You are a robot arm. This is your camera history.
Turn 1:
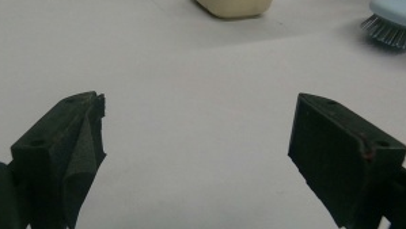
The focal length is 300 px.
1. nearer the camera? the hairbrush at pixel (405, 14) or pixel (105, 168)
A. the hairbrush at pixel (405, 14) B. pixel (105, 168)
B
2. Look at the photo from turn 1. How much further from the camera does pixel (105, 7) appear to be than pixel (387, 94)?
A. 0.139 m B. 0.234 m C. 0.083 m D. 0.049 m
D
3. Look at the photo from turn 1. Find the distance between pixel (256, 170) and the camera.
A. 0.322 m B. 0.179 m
B
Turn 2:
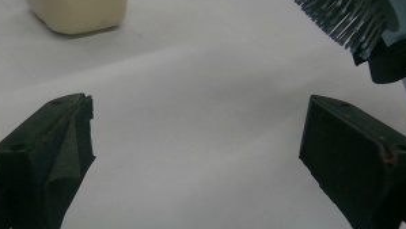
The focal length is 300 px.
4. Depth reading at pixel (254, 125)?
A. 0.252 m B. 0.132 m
A
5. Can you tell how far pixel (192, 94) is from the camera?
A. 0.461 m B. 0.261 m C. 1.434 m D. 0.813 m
B
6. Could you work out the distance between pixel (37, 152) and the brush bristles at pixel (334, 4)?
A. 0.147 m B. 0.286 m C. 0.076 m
A
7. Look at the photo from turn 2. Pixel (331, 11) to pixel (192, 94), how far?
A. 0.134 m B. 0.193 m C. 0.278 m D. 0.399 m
A
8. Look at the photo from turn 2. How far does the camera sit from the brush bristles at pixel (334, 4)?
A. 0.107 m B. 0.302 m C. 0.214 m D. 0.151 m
D
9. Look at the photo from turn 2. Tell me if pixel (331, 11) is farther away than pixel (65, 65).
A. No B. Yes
A
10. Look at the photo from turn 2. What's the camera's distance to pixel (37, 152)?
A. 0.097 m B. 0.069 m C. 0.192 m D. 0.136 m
B
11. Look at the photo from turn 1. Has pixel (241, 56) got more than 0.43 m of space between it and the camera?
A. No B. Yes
A
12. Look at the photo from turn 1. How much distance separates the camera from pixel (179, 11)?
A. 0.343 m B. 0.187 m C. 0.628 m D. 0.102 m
A
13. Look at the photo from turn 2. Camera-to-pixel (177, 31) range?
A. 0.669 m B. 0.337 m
B
